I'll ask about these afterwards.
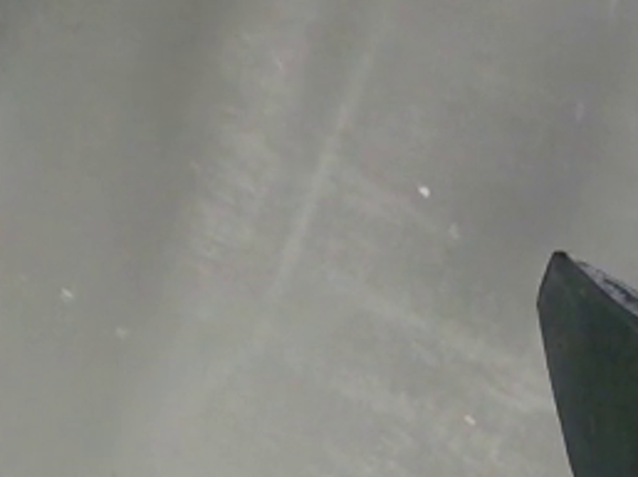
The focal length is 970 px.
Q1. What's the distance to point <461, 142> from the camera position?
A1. around 306 mm

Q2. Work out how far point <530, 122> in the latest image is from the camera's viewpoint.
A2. around 298 mm

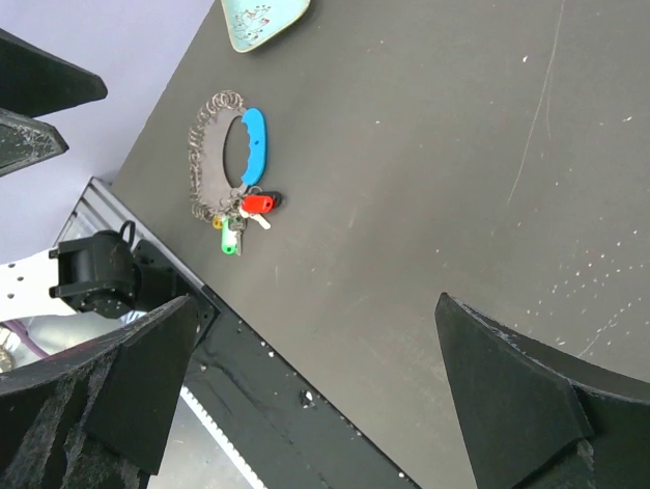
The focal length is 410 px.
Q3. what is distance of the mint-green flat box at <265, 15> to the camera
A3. around 589 mm

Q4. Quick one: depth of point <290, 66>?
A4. around 554 mm

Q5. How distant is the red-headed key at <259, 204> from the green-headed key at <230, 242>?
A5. around 66 mm

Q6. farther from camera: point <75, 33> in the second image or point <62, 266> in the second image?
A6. point <75, 33> in the second image

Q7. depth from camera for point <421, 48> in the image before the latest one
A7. around 308 mm

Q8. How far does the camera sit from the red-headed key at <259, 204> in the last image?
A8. around 509 mm

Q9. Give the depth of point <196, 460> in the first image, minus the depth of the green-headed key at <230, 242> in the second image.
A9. -181 mm

